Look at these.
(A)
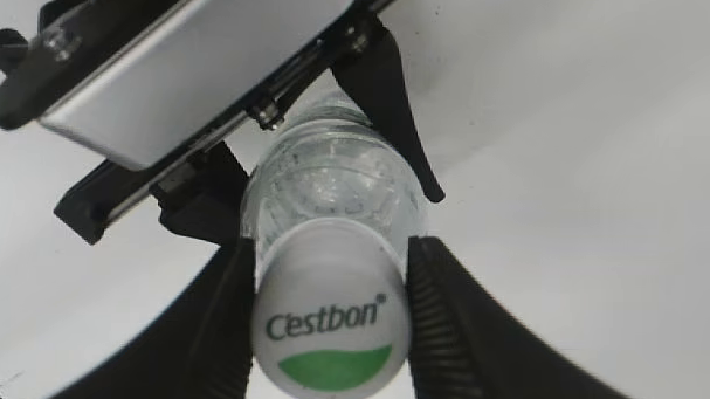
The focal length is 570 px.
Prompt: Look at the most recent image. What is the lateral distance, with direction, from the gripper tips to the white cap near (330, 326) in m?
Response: 0.001 meters to the left, more or less.

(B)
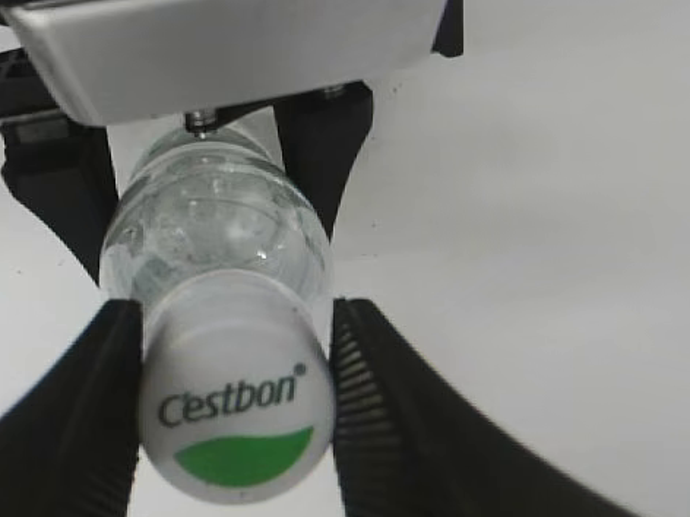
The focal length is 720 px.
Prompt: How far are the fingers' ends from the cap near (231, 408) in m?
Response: My estimate: 0.020 meters.

